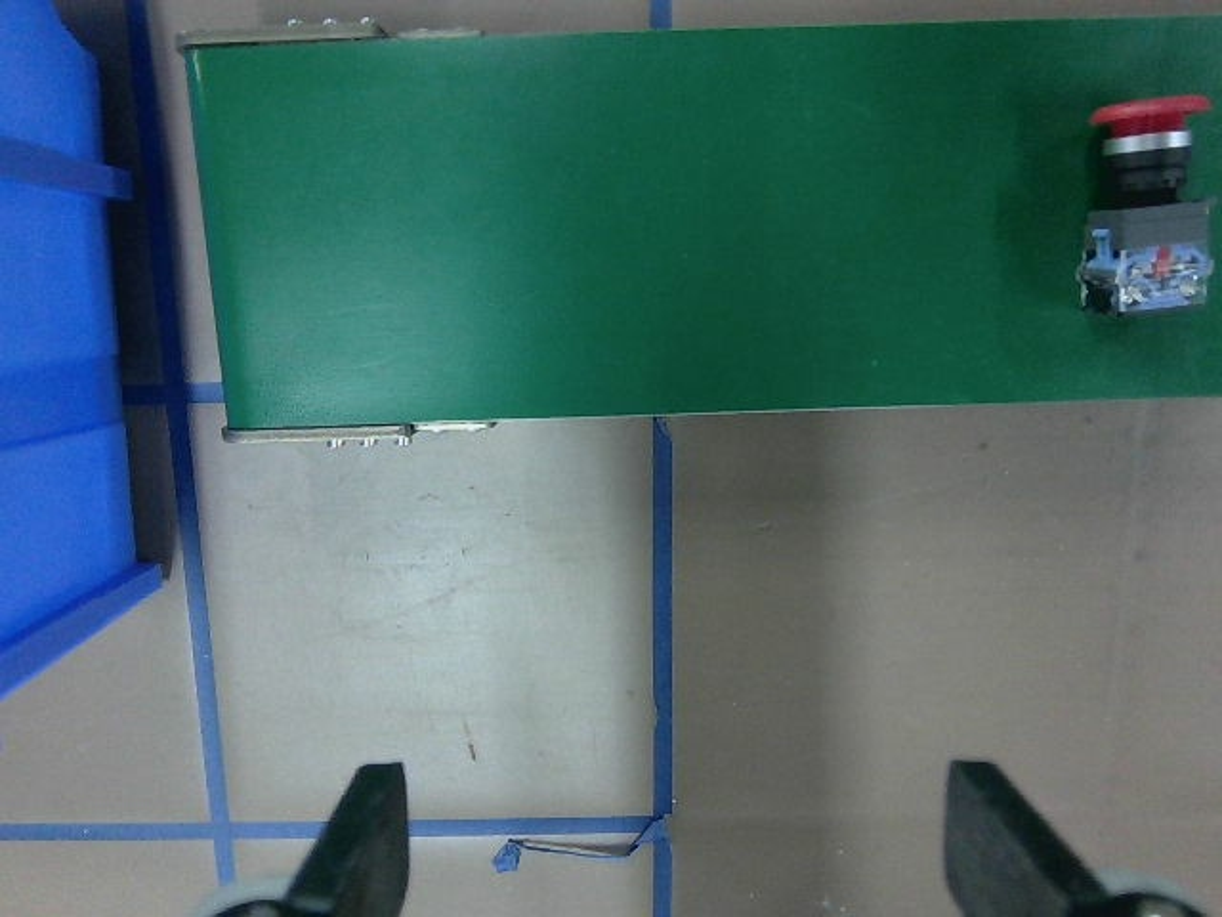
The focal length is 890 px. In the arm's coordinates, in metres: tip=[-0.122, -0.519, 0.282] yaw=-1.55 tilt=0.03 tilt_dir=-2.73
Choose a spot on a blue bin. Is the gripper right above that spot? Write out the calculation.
Blue bin: pixel (69, 572)
Going straight down, the gripper lands at: (638, 495)
Offset right in the picture ≈ -0.251 m
Offset up in the picture ≈ -0.018 m
Picture right, in the arm's axes = (cos(yaw), sin(yaw)) = (cos(-1.55), sin(-1.55)) = (0.021, -1.000)
Picture up, in the arm's axes = (-sin(yaw), cos(yaw)) = (1.000, 0.021)
Move = offset right * picture right + offset up * picture up = -0.251 * (0.021, -1.000) + (-0.018) * (1.000, 0.021) = (-0.023, 0.251) m
Goal = tip + move = (-0.122, -0.519) + (-0.023, 0.251) = (-0.145, -0.268) m
Distance to move = sqrt((-0.023)^2 + 0.251^2) = 0.252 m
Lined up (within 0.02 m)? 0.252 >= 0.02, so no
